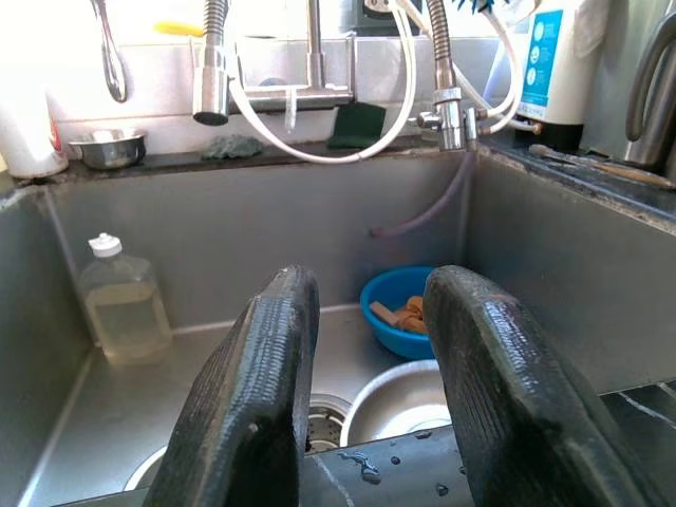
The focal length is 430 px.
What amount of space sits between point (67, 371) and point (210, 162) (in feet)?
0.928

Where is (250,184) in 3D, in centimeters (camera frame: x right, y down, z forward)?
(-11.0, -8.2, 50.7)

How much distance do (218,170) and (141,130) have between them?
4.49 inches

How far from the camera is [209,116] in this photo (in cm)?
28.2

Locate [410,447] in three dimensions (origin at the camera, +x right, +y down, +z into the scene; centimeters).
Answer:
(2.1, 6.0, 12.6)

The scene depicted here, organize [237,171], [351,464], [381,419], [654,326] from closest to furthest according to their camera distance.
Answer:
[351,464] < [654,326] < [381,419] < [237,171]

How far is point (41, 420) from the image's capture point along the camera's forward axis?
15.57 inches

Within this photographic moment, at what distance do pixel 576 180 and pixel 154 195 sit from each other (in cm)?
45.3

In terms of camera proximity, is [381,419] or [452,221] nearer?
[381,419]

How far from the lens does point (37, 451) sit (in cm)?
38.3

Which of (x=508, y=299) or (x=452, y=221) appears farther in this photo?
(x=452, y=221)

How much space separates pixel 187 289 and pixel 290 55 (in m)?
0.327

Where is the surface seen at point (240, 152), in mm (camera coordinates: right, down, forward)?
(-122, -119, 500)

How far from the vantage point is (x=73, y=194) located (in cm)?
46.7

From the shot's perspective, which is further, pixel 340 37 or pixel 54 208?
pixel 340 37

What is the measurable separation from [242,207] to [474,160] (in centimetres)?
30.4

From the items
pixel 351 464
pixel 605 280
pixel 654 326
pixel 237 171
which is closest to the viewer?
pixel 351 464

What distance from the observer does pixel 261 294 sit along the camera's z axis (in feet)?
0.256

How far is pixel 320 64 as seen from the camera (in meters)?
0.491

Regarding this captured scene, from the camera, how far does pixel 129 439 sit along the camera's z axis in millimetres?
419

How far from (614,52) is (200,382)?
1.698ft

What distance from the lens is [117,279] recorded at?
0.466 metres

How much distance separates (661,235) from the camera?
0.311m
